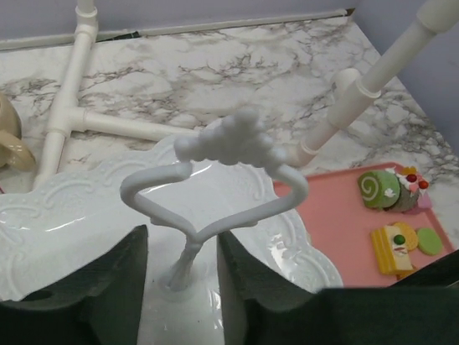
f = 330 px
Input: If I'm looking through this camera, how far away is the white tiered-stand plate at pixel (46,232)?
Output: 16.0 cm
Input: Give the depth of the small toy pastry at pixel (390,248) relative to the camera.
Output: 46.0 cm
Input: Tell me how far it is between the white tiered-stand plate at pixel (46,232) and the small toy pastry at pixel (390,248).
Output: 46.3 cm
